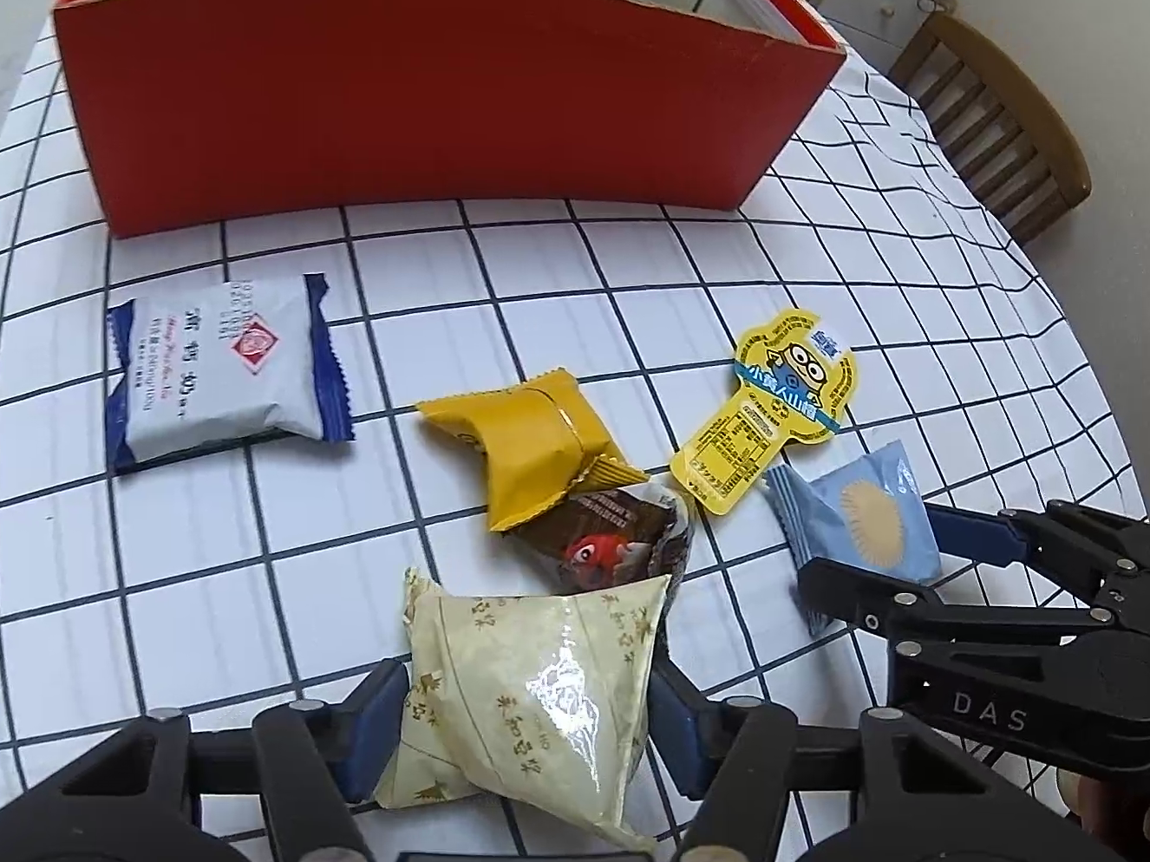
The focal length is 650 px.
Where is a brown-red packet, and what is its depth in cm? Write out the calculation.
Position in the image: (616, 537)
Opposite edges: (516, 527), (688, 543)
Span in pixels = √((688 - 516)² + (543 - 527)²) = 173 px
Physical span ≈ 5.1 cm
Distance = focal length · physical span / span in pixels = 650 · 5.1 / 173 = 19.2 cm
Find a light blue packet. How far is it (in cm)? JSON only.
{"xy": [861, 513], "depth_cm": 21.5}
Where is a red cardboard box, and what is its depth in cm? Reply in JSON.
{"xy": [239, 79], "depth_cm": 15.1}
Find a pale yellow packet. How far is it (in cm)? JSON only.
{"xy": [793, 368], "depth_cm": 24.3}
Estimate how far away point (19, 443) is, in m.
0.168
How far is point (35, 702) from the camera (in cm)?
14.6
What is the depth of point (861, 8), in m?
0.718
